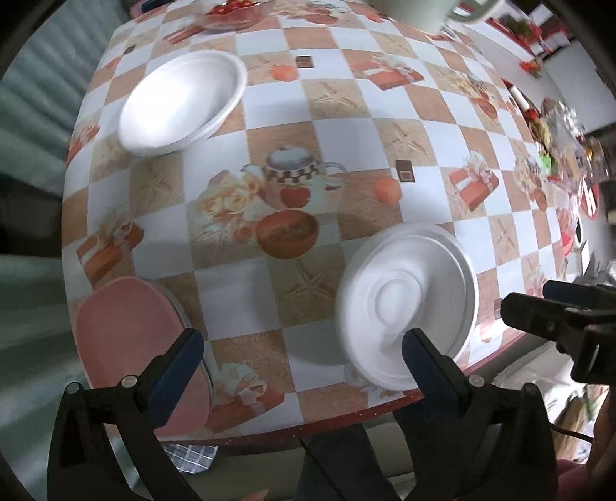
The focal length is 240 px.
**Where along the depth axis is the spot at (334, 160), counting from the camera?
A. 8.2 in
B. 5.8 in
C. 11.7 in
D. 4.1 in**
A

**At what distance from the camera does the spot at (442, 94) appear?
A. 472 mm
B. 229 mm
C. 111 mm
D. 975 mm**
B

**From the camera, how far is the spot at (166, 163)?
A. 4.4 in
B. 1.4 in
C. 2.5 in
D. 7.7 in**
D

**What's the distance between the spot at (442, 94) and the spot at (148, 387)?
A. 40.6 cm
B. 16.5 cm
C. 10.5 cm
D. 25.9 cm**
A

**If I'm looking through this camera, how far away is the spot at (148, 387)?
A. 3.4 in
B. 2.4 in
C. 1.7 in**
B

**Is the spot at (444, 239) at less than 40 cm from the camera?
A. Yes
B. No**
A

